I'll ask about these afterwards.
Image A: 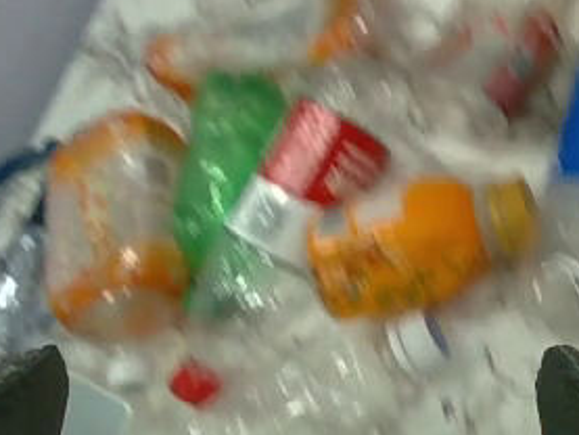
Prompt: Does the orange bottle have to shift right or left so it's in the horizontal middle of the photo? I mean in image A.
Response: Left

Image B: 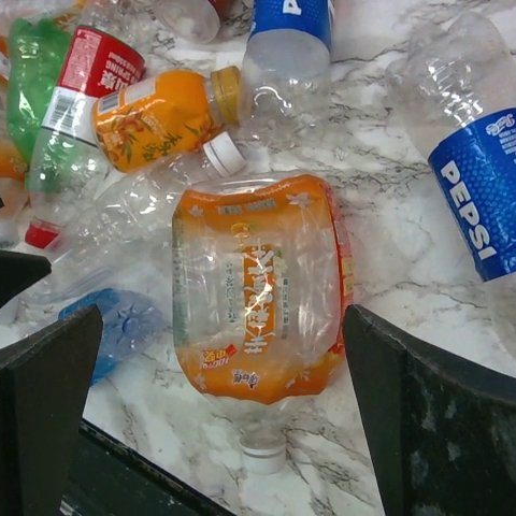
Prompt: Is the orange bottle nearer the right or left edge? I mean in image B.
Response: Left

